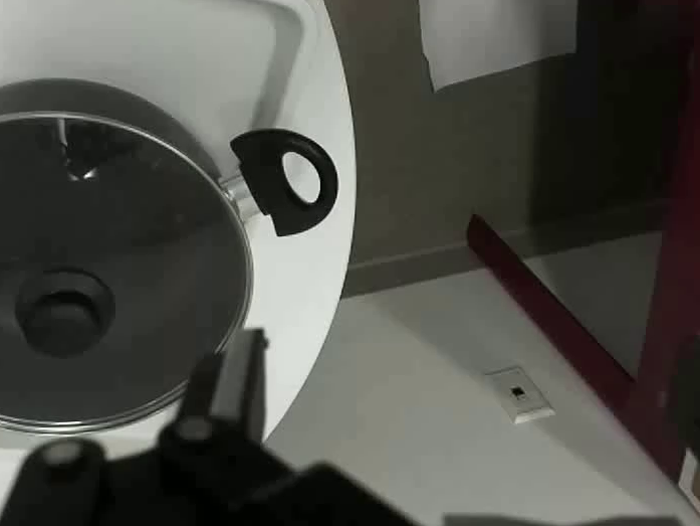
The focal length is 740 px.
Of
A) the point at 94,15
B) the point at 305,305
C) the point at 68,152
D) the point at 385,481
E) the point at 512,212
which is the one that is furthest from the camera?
the point at 512,212

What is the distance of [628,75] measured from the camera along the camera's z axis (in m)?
1.514

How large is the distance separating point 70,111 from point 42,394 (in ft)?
0.666

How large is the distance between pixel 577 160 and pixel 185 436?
1.580 m

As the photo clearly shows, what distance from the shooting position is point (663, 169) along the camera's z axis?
5.438ft

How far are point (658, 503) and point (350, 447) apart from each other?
0.421m

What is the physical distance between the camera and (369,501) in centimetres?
9.2

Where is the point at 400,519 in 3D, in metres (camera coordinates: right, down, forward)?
(0.006, 0.031, 0.090)

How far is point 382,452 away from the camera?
42.07 inches

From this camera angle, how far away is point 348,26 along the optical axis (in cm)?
131.7

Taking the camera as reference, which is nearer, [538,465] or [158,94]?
[158,94]

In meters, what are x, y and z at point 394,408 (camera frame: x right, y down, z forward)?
(0.068, 0.228, 1.151)

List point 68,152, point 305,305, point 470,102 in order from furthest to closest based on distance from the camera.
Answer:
1. point 470,102
2. point 305,305
3. point 68,152

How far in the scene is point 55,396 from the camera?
50.7cm

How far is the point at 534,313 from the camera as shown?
133.4cm

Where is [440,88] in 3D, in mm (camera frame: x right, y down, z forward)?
(171, -333, 1414)

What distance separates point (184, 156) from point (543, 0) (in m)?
1.119

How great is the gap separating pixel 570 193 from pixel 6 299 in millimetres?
1373

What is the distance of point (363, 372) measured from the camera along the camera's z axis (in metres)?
1.227

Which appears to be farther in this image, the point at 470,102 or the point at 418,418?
the point at 470,102

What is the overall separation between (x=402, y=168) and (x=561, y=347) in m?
0.476

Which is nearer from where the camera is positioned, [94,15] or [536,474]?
[94,15]

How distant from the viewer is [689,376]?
6.07 inches
